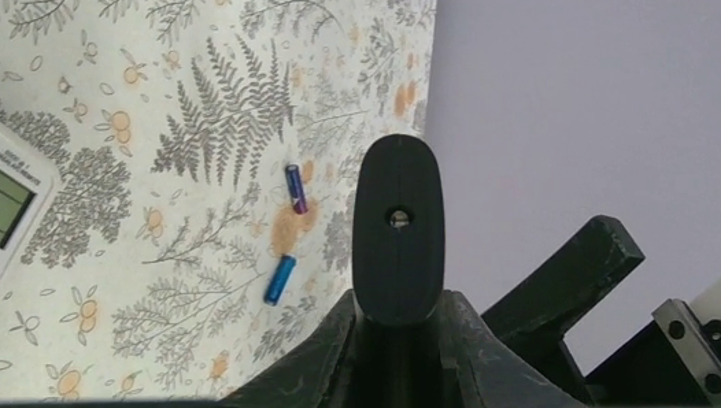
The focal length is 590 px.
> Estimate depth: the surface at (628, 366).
20.3 centimeters.
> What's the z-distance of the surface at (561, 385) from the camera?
20.9 centimeters.
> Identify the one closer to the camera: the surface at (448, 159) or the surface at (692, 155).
The surface at (692, 155).
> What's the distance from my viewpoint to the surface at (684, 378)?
18.7 centimeters.
